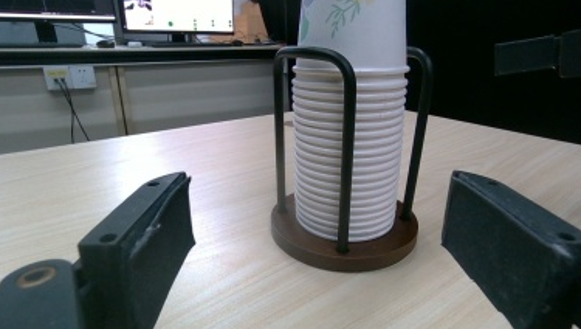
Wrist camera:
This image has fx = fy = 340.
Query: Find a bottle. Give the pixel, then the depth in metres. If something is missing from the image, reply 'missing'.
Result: missing
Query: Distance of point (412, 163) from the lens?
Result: Point (412, 163) sits 0.231 meters from the camera.
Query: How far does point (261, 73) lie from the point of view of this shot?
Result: Point (261, 73) is at a depth of 1.805 meters.
